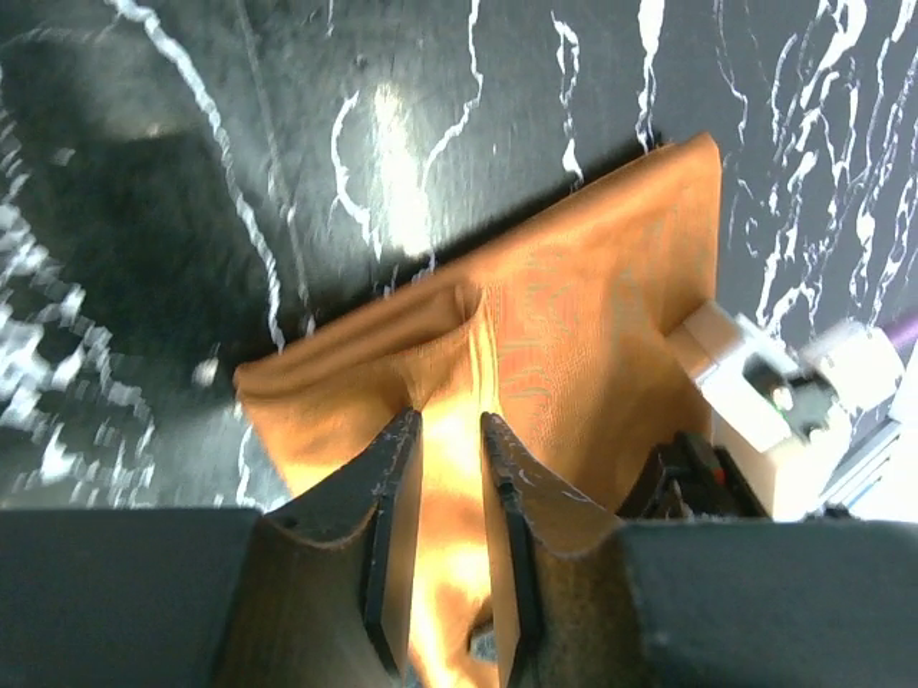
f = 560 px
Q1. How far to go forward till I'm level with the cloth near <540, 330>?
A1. About 4.6 cm.

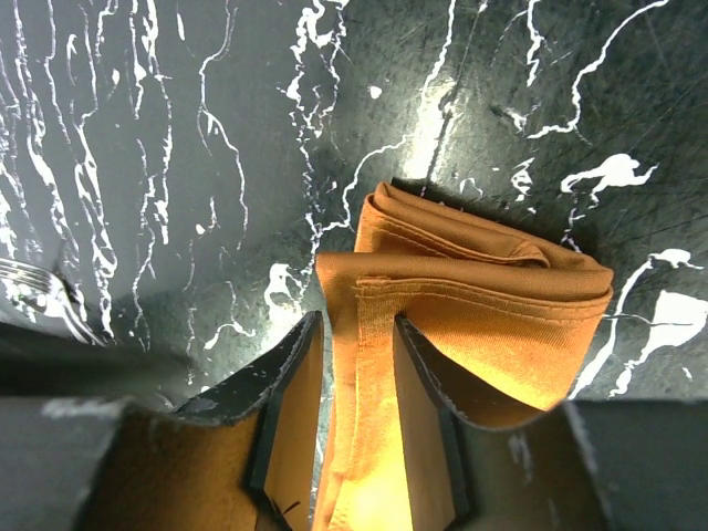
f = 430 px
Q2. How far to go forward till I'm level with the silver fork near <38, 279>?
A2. About 14.7 cm.

